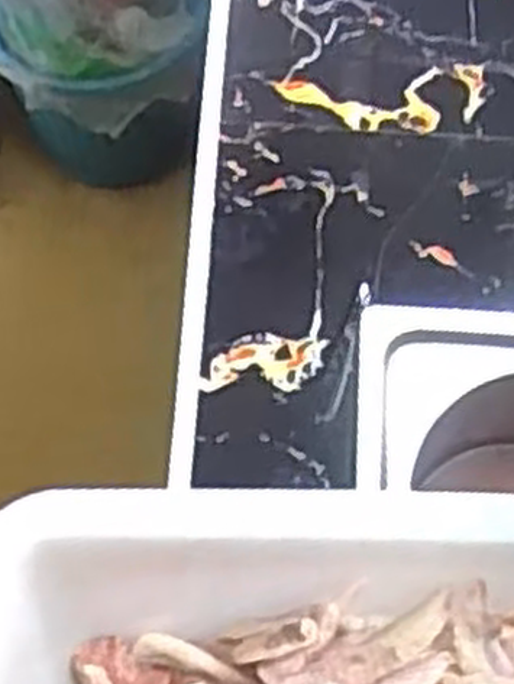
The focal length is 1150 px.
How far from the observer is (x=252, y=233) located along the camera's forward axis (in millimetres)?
702

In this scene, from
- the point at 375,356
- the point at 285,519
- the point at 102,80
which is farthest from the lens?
the point at 102,80

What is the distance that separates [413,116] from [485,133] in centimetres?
4.7

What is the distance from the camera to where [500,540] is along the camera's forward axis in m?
0.48

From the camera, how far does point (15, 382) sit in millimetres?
1408

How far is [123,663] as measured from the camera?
559mm

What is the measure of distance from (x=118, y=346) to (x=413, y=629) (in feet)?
3.04

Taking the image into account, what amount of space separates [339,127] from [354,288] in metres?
0.12

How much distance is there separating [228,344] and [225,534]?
0.668 feet

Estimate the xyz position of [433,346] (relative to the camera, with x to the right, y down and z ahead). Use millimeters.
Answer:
(104, 3, 672)

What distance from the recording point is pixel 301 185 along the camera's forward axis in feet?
2.34

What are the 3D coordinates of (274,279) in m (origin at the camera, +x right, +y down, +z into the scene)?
(0.011, -0.037, 0.690)

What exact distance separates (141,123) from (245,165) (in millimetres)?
673

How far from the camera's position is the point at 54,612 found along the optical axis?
21.38 inches

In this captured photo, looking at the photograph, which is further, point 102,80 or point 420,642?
point 102,80

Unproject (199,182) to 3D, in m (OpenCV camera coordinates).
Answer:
(-0.035, -0.096, 0.696)

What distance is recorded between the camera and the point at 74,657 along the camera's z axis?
558 millimetres

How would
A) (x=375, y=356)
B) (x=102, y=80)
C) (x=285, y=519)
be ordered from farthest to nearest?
(x=102, y=80) → (x=375, y=356) → (x=285, y=519)

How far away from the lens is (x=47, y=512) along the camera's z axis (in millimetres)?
485

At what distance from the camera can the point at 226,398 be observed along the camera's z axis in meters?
0.67

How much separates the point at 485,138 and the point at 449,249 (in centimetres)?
8.1

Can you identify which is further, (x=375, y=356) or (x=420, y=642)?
(x=375, y=356)

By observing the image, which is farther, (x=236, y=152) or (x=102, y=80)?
(x=102, y=80)
